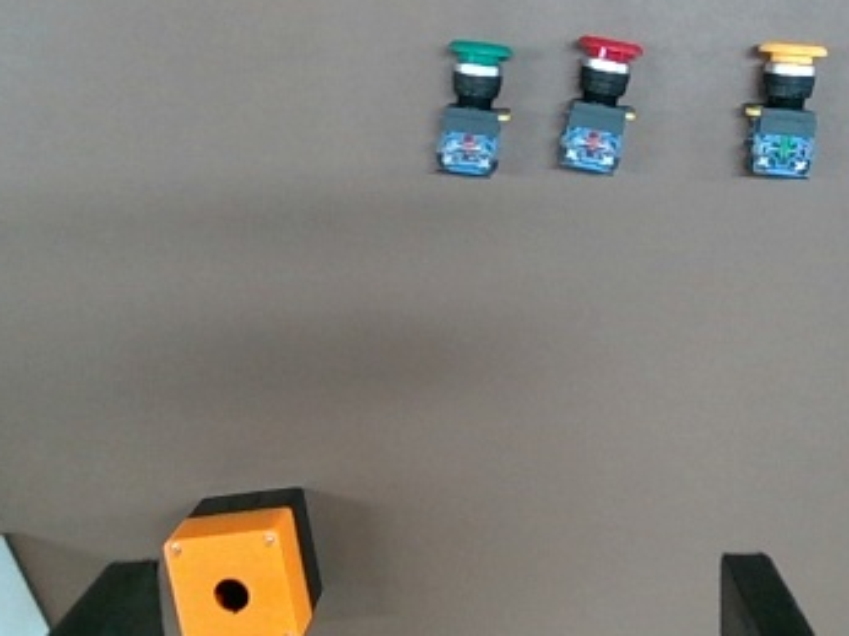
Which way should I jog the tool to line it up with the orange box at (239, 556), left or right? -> left
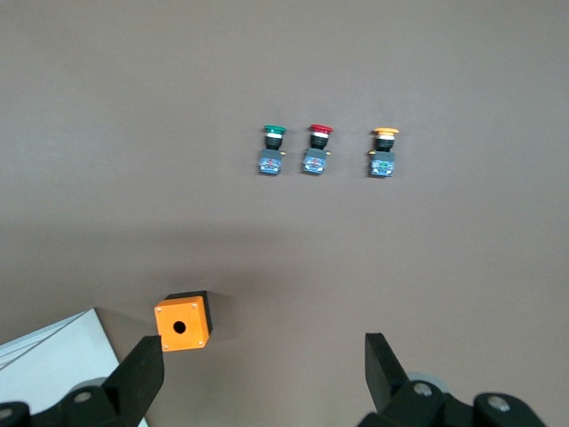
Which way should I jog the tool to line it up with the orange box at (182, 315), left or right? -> left
